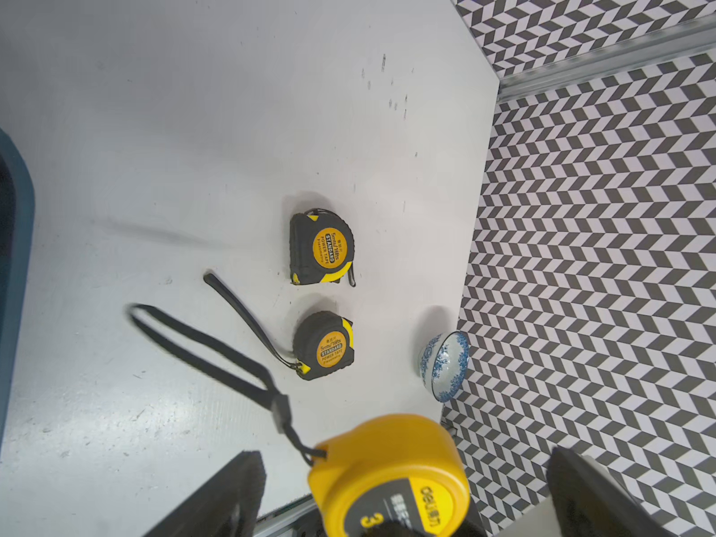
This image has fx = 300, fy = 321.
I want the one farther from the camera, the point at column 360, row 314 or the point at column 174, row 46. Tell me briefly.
Looks like the point at column 360, row 314.

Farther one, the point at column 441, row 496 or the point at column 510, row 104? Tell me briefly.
the point at column 510, row 104

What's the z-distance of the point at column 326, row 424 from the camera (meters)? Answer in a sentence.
Its depth is about 0.44 m.

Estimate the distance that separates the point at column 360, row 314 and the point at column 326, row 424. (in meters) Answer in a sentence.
They're about 0.16 m apart.

